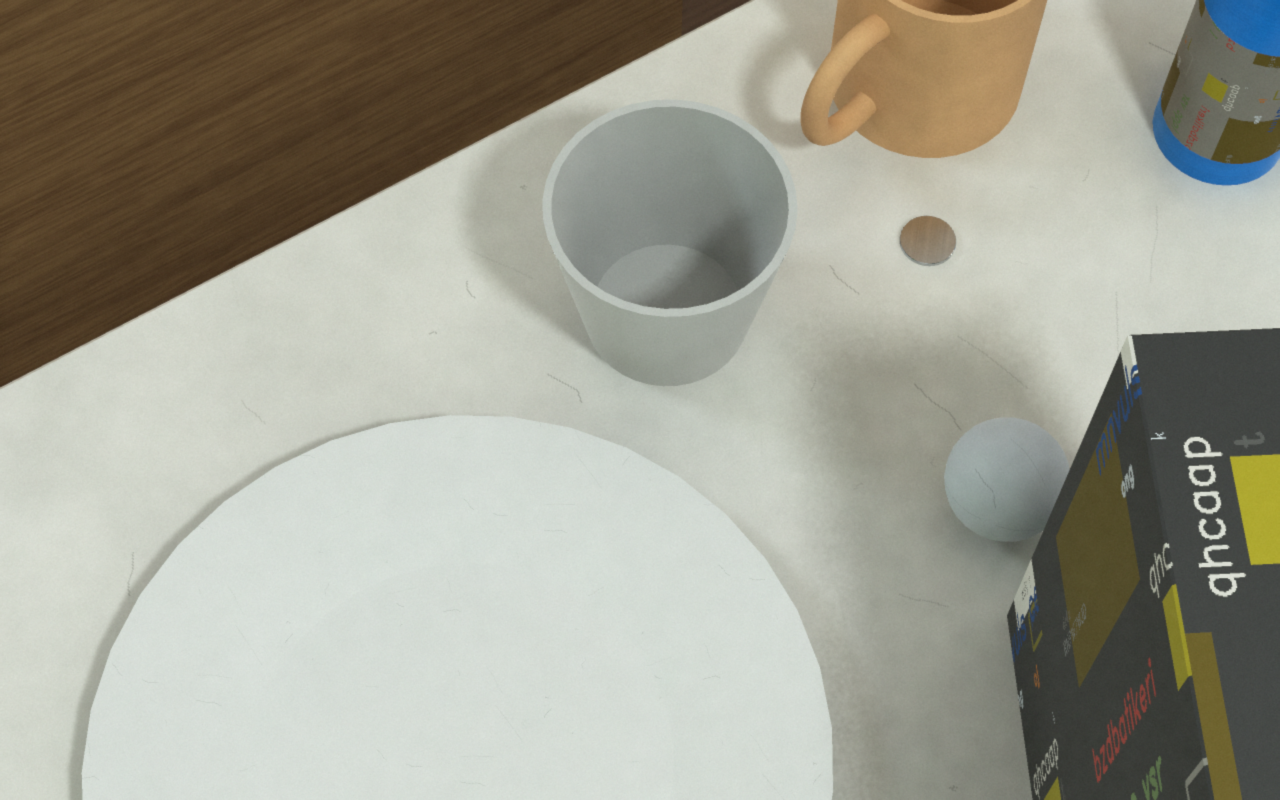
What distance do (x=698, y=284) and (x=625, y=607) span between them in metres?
0.131

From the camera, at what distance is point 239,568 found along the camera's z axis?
735mm

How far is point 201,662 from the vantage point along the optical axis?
0.721m

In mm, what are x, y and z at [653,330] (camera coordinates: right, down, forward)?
(5, -23, 723)

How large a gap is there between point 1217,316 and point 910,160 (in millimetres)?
129

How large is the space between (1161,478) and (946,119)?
290mm

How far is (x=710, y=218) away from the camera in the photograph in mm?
785

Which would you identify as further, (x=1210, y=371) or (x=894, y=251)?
(x=894, y=251)

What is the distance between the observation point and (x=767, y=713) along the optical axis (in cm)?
71.2

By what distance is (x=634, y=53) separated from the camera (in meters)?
1.533

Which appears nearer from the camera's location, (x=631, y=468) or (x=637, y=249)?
(x=631, y=468)

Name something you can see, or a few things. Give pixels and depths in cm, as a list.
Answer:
- mug (922, 73): 77.8 cm
- coin (927, 240): 80.7 cm

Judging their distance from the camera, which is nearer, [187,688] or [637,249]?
[187,688]

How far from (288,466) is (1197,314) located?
33.6 centimetres

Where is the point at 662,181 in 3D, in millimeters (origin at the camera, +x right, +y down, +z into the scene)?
(8, -79, 775)

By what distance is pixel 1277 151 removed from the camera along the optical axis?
81.0 centimetres

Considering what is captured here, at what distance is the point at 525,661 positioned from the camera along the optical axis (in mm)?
729

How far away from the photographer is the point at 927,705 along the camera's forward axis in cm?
72.7
